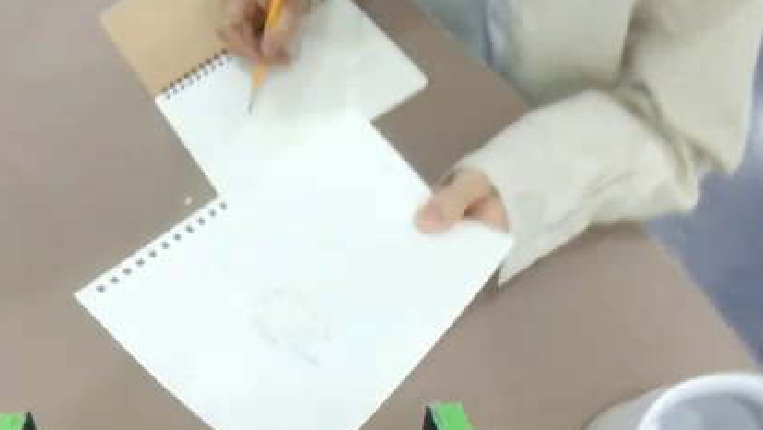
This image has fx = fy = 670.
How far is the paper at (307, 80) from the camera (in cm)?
61.7
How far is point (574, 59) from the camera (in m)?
0.53
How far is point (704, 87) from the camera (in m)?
0.42
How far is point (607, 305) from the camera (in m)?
0.49
